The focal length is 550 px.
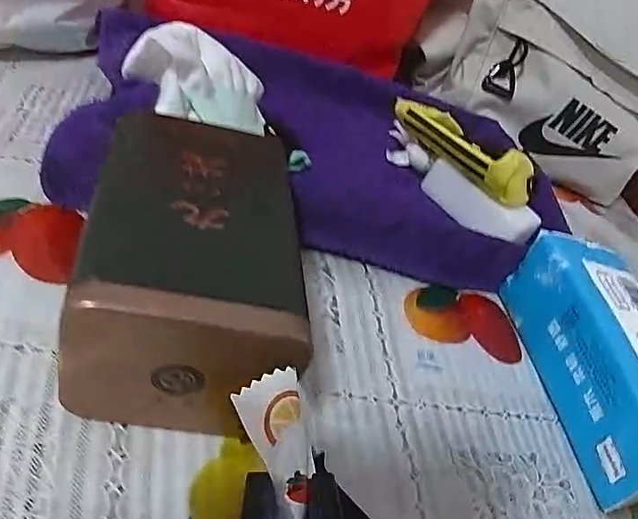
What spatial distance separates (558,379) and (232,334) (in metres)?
0.210

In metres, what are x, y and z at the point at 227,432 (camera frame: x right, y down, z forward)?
(-0.034, 0.064, 0.196)

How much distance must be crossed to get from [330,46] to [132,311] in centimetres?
36.2

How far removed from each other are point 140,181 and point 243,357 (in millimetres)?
76

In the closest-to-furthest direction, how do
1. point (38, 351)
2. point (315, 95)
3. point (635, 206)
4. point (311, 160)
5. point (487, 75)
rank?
point (38, 351) < point (311, 160) < point (315, 95) < point (487, 75) < point (635, 206)

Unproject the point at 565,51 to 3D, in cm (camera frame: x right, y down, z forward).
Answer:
(24.3, -21.4, 47.9)

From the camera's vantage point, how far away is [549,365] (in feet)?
0.965

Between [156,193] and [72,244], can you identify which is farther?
[72,244]

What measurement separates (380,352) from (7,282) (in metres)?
0.178

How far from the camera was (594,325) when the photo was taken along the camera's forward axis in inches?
10.44

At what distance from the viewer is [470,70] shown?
0.493 metres

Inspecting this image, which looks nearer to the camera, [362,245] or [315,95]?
[362,245]

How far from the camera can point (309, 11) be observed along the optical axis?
1.389 feet

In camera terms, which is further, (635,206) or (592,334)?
(635,206)

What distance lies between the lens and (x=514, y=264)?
1.084ft

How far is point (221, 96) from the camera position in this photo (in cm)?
31.5

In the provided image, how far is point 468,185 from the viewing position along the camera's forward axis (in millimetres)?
377

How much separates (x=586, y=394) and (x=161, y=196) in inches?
9.19

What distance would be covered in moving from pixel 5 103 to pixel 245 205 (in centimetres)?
21.8

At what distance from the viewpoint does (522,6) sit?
0.460 m

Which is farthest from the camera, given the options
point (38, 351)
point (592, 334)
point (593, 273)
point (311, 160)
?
point (311, 160)

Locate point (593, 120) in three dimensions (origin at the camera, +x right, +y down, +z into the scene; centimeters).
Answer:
(28.5, -15.4, 51.2)

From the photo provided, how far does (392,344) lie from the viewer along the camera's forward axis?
0.897 ft
